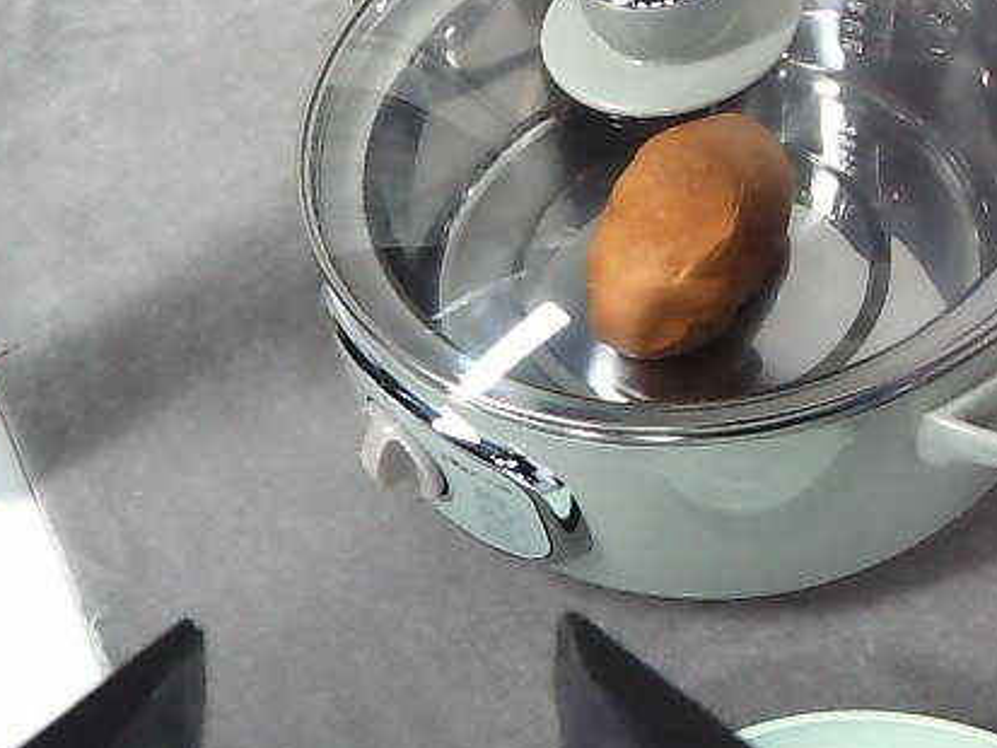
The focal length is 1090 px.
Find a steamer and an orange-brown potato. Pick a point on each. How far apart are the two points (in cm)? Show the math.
Steamer: pixel (718, 469), depth ≈ 29.1 cm
Orange-brown potato: pixel (689, 235), depth ≈ 35.1 cm
Gap in the image plane ≈ 7.2 cm
Depth gap = 35.1 − 29.1 = 6.0 cm
Straight-line distance = √(gap in the image plane² + depth gap²) = √(7.2² + 6.0²) = 9.4 cm
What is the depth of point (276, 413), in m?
0.487
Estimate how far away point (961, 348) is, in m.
0.271
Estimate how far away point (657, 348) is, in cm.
37.5
